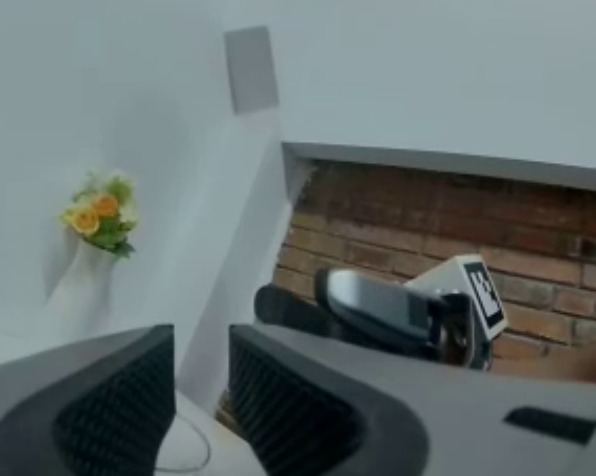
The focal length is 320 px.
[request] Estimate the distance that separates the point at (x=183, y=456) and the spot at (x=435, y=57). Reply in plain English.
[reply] Around 0.946 m, point to point.
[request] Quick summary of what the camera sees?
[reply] A tilted view past two dark ridged gripper jaws, with a white vase of yellow and orange flowers on the left and a grey and black device with a marker cube in front of a brick wall on the right.
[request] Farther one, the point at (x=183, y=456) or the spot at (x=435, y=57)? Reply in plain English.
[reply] I'd go with the spot at (x=435, y=57).
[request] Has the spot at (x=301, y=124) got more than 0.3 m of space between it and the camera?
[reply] yes
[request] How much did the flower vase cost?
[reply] Can't tell the vase's price from a photo.
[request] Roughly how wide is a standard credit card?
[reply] About 85.6 mm along its long side.
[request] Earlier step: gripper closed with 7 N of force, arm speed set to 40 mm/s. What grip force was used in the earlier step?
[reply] 7 N
